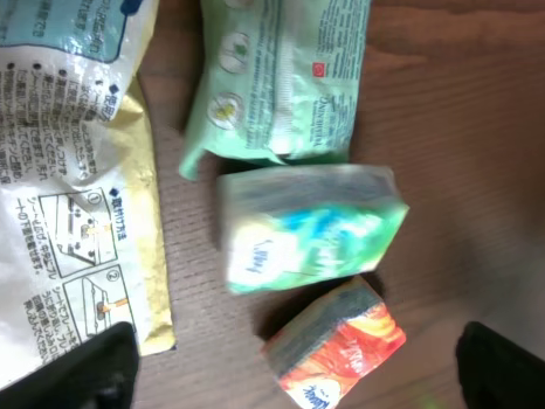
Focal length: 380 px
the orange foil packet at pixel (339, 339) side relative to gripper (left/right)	Right
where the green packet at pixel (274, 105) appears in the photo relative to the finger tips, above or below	Above
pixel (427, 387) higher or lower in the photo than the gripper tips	Lower
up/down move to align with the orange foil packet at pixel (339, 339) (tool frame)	7.4 centimeters down
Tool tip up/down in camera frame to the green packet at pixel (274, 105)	Up
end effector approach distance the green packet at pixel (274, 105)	6.3 centimeters
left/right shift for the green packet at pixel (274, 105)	0.6 centimeters left
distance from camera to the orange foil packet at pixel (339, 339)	19.6 centimeters
